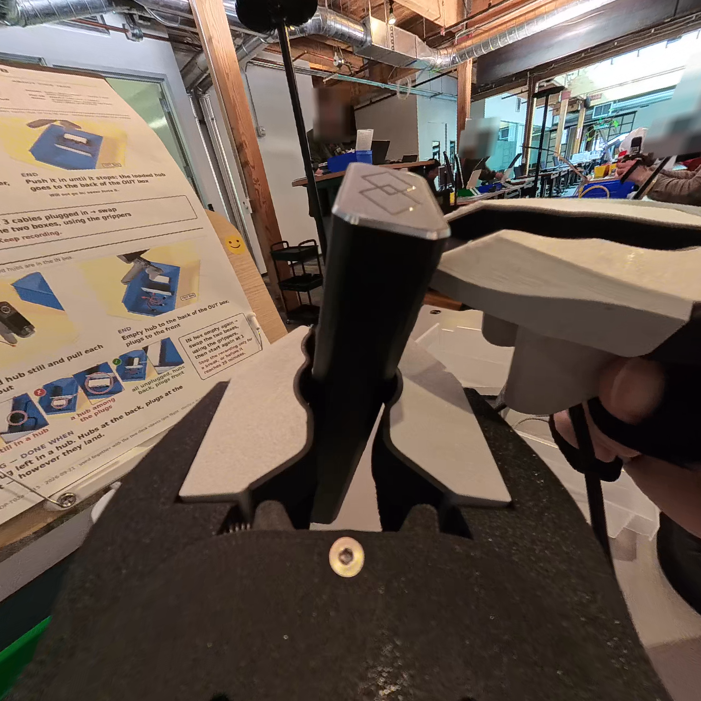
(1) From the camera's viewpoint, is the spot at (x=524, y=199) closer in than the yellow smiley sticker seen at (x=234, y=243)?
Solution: Yep
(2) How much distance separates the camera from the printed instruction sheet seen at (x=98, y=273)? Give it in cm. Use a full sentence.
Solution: The distance between the lens and the printed instruction sheet seen at (x=98, y=273) is 28.2 cm.
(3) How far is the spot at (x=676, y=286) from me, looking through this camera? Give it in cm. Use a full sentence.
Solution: Along the camera's viewing axis, the spot at (x=676, y=286) is 6.2 cm out.
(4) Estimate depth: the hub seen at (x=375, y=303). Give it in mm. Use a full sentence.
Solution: Along the camera's viewing axis, the hub seen at (x=375, y=303) is 72 mm out.
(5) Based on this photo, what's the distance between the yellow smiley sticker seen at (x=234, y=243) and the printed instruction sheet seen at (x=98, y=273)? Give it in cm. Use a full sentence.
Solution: Taking depth into account, the yellow smiley sticker seen at (x=234, y=243) and the printed instruction sheet seen at (x=98, y=273) are 14.8 cm apart.
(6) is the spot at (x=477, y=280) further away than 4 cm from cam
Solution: Yep
